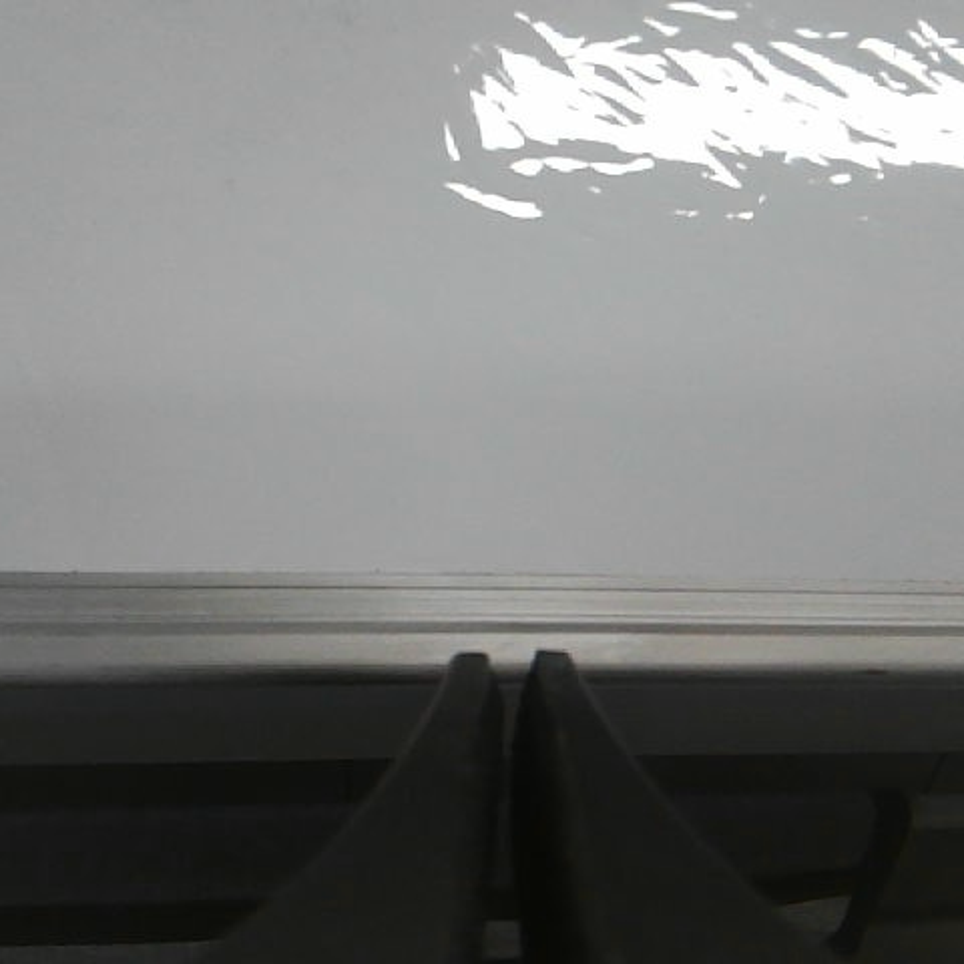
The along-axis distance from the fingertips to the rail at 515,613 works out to 65 millimetres.
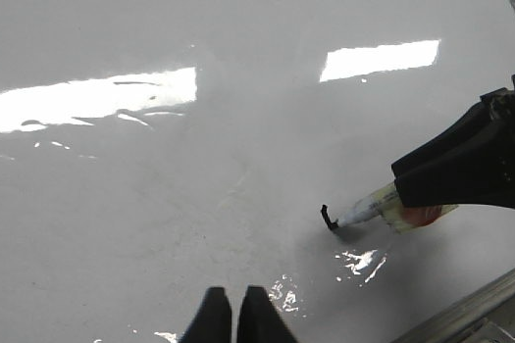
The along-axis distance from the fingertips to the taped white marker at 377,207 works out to 207 millimetres.
